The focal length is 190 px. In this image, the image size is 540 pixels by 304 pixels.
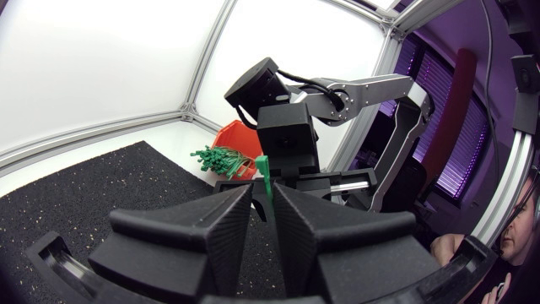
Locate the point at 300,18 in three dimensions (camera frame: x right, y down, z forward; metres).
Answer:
(0.163, -0.505, 0.684)

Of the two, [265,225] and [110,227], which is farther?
[265,225]

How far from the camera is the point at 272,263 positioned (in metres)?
0.314

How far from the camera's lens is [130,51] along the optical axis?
1.422 feet

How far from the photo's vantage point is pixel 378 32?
2.018ft

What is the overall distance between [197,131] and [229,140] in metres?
0.192

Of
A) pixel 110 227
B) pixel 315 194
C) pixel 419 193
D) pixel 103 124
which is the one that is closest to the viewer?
pixel 315 194

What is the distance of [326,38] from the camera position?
0.680 metres

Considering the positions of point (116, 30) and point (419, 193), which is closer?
point (116, 30)

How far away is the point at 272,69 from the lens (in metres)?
0.203

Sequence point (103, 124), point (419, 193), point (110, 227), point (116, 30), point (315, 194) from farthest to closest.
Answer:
point (419, 193) → point (103, 124) → point (116, 30) → point (110, 227) → point (315, 194)

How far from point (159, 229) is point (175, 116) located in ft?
2.703

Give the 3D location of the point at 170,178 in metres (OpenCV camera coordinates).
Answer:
(-0.225, 0.100, 0.423)

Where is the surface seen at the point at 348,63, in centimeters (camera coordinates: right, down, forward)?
(35.4, -30.2, 68.3)

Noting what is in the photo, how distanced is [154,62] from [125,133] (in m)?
0.263

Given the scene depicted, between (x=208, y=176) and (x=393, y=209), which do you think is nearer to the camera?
(x=208, y=176)

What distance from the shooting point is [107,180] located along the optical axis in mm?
305

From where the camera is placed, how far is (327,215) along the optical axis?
5.0 centimetres

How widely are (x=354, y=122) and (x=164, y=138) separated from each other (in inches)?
28.11

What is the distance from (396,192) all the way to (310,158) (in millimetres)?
1371

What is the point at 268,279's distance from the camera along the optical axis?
0.273 metres

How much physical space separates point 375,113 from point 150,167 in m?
0.787

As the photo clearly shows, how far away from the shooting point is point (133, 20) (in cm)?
38.0
